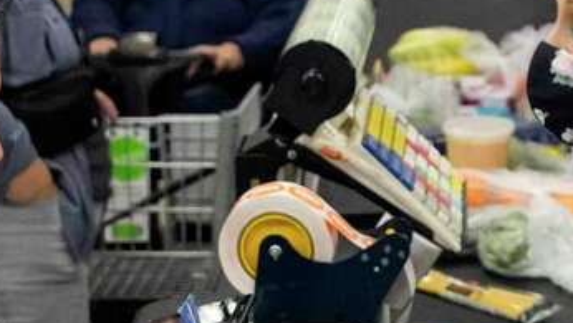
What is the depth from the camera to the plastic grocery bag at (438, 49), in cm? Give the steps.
Edge pixels: (389, 48), (502, 61)
Actual span across the view ≈ 30.1 cm
Span in pixels = √((502 - 389)² + (61 - 48)²) = 114 px
Focal length ≈ 1880 px
Distance from the camera = focal length · actual span / span in pixels = 1880 · 30.1 / 114 = 496.4 cm
